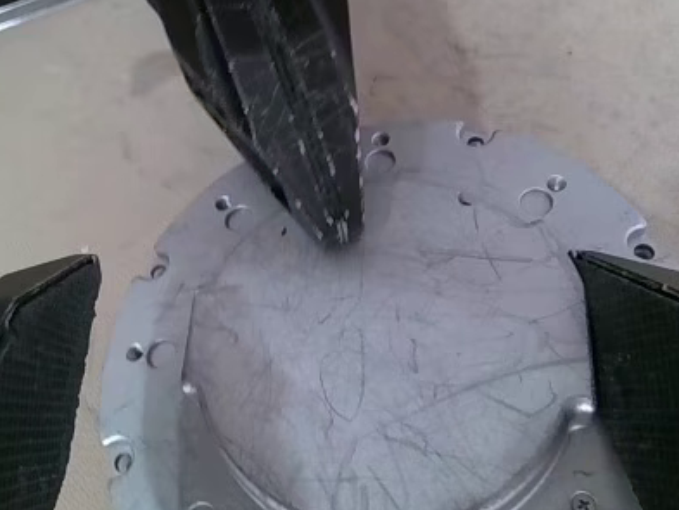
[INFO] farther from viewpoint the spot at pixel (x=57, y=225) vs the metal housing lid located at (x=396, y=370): the spot at pixel (x=57, y=225)
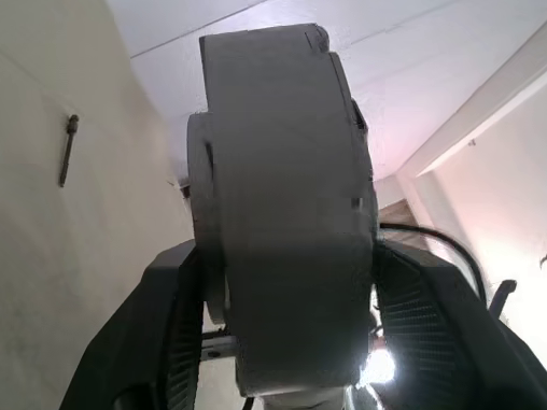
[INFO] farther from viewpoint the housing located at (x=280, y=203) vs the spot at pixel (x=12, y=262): the spot at pixel (x=12, y=262)
